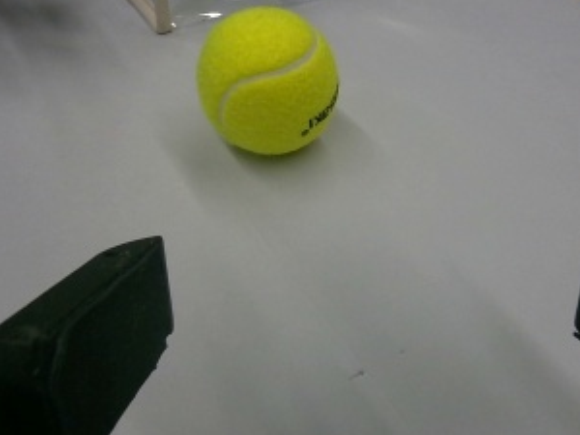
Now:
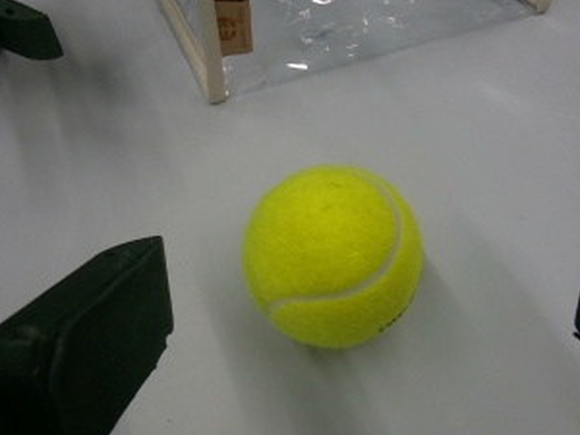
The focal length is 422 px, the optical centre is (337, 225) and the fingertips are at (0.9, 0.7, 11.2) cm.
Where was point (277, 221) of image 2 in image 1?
[223, 31]
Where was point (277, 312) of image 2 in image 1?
[228, 100]
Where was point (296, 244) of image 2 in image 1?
[239, 39]
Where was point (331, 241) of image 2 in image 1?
[264, 34]
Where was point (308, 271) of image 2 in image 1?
[249, 55]
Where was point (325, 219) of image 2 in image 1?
[259, 22]
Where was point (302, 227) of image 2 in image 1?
[242, 28]
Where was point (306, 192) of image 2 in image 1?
[244, 13]
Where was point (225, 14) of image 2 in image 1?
out of view
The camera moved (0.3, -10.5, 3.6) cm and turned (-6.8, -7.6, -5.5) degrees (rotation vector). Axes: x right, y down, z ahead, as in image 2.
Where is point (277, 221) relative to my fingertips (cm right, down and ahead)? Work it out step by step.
Same point in image 1: (223, 31)
Lens distortion: small
With the camera's turn undone = (223, 31) rotated by (6.8, 7.6, 5.5) degrees = (298, -36)
Parallax in y = -36 - 221 = -257 px
Pixels from centre = -36 - 225 = -261 px
Depth = (focal length * move down - pixels from centre * move ahead) / parallax = (422 * (-10.5) - (-261) * 3.6) / (-257) = (-4431 - (-939.6)) / (-257) = -3491.4 / (-257) = 13.6 cm
Right of the camera = (x - centre x) * depth / focal length = (277 - 337) * 13.6 / 422 = -1.9 cm
Down from the camera = (y - centre y) * depth / focal length = (221 - 225) * 13.6 / 422 = -0.1 cm
Offset = (right, down, depth) - fingertips = (-1.9, -0.1, 13.6) - (0.9, 0.7, 11.2) = (-2.8, -0.8, 2.4) cm
Would closing now pinch that exact spot? no
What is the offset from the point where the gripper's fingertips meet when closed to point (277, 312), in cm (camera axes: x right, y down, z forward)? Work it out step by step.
Same point in image 1: (228, 100)
Lens distortion: small
With the camera's turn undone = (228, 100) rotated by (6.8, 7.6, 5.5) degrees = (298, 39)
Parallax in y = 39 - 312 = -273 px
Pixels from centre = 39 - 225 = -186 px
Depth = (focal length * move down - pixels from centre * move ahead) / parallax = (422 * (-10.5) - (-186) * 3.6) / (-273) = (-4431 - (-669.6)) / (-273) = -3761.4 / (-273) = 13.8 cm
Right of the camera = (x - centre x) * depth / focal length = (277 - 337) * 13.8 / 422 = -2.0 cm
Down from the camera = (y - centre y) * depth / focal length = (312 - 225) * 13.8 / 422 = 2.8 cm
Offset = (right, down, depth) - fingertips = (-2.0, 2.8, 13.8) - (0.9, 0.7, 11.2) = (-2.9, 2.1, 2.6) cm
Would closing now pinch that exact spot? no
